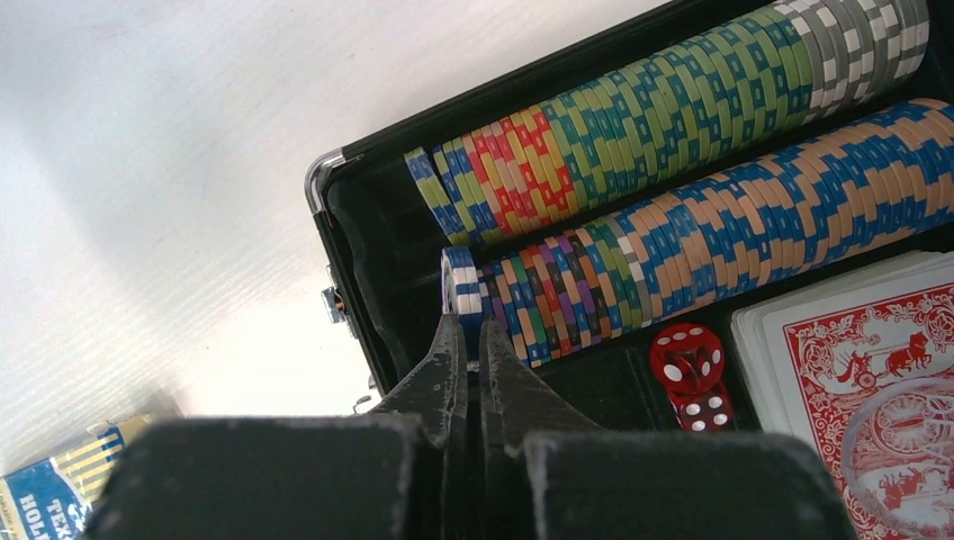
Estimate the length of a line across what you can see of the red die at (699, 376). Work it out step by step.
True size ≈ 2.0 cm
Edge pixels: (660, 382), (722, 374)
Size in the image = sqrt((722 - 660)^2 + (382 - 374)^2) = 63 px
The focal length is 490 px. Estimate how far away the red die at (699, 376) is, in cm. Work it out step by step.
Distance = focal length * true size / size in the image = 490 * 2.0 / 63 = 15.6 cm
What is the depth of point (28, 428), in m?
0.24
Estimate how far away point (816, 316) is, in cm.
15.4
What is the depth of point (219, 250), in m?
0.22
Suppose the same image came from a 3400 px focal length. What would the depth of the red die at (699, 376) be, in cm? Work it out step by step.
Distance = focal length * true size / size in the image = 3400 * 2.0 / 63 = 107.9 cm
